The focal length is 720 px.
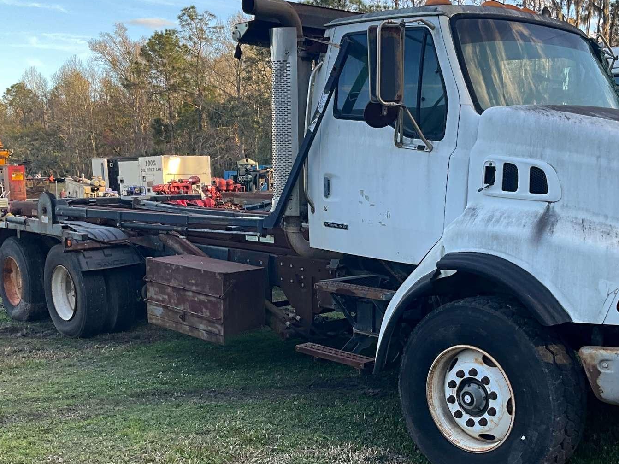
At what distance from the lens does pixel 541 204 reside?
377 cm

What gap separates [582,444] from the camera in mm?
4298

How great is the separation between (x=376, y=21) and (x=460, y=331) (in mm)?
2181

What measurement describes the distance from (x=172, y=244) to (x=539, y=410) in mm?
4709

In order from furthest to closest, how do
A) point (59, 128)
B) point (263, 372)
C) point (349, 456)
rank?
point (59, 128)
point (263, 372)
point (349, 456)

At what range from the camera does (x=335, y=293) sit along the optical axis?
17.2ft

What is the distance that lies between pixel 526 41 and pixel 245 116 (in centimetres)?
5111

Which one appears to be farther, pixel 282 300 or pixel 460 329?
pixel 282 300

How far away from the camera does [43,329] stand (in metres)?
8.93

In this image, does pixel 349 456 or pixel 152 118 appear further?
pixel 152 118

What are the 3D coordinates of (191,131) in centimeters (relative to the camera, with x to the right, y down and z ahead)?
(-911, -781, 5783)

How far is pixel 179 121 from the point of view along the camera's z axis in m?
58.3

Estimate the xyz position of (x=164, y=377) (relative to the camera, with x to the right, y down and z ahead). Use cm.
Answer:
(-130, 131, 658)

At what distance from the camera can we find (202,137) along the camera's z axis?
187 feet

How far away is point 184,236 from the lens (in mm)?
7349

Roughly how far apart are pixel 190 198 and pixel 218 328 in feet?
11.4

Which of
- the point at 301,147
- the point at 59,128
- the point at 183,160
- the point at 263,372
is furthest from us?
the point at 59,128

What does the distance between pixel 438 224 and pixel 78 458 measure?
2.71 metres

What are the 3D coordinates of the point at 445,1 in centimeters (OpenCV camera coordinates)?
(88, -150, 472)

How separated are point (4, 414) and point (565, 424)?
4.22 metres

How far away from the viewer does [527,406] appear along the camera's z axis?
359 cm

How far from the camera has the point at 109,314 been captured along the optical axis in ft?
26.5

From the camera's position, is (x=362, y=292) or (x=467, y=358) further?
(x=362, y=292)
